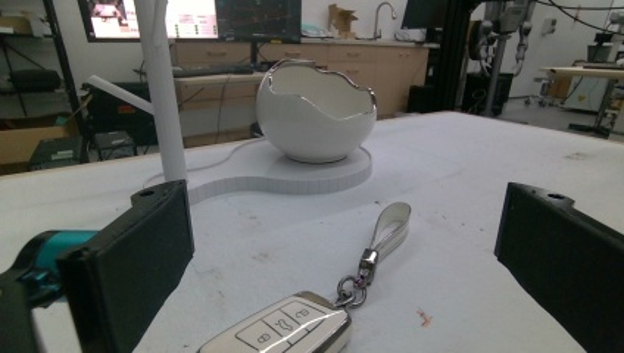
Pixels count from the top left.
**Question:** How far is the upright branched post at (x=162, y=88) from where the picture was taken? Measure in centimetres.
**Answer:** 26.0

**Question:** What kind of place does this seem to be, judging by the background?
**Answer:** It looks like a lab or workshop with cabinets, a sink and screens in the background.

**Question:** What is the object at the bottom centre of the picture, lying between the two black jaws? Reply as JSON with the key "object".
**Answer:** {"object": "key fob with a strap"}

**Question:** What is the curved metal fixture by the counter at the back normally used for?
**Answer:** Running water into a sink

